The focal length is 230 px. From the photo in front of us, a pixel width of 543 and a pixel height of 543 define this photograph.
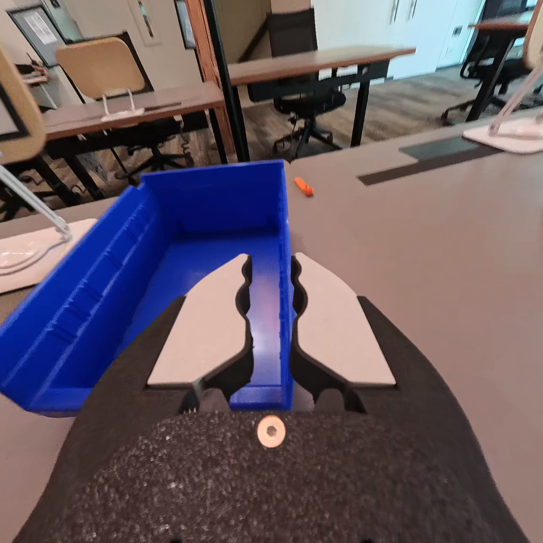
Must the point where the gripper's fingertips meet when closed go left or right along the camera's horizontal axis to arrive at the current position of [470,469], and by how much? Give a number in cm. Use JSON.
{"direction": "right", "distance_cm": 4.1}

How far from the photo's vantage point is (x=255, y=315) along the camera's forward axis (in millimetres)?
271

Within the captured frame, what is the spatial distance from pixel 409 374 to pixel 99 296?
0.282 m

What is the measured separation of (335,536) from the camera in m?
0.037

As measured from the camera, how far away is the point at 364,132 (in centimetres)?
258.6

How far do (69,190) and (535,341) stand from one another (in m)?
2.465

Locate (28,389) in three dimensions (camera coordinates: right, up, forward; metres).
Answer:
(-0.184, -0.089, 0.172)

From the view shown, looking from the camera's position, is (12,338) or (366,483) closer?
(366,483)

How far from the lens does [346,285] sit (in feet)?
0.330

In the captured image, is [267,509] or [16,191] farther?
[16,191]

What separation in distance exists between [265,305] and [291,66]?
1.737m

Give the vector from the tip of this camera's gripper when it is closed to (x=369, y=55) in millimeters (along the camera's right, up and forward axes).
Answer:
(605, 1324, 1262)

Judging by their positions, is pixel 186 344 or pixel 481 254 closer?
pixel 186 344

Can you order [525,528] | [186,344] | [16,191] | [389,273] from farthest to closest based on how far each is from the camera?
1. [16,191]
2. [389,273]
3. [525,528]
4. [186,344]

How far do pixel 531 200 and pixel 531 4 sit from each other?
4.602 metres

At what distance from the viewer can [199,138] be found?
3.052 meters

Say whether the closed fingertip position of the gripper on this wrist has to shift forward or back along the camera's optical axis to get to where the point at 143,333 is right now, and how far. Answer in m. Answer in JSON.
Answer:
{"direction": "back", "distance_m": 0.066}

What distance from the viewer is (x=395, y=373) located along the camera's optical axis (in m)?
0.065

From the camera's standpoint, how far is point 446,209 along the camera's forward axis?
387mm

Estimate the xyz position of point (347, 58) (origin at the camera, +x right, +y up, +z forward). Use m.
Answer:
(0.473, 1.320, 1.413)

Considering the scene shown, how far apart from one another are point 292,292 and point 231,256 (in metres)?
0.200

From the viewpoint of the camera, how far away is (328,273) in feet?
0.356

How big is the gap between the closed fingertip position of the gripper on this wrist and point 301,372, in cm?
8.3

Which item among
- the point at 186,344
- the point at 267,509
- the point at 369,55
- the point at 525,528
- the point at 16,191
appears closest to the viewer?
the point at 267,509

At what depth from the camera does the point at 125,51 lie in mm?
1163

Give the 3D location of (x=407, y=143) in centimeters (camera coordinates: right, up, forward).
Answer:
(36.0, 33.8, 60.1)

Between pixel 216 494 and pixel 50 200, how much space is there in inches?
122.45
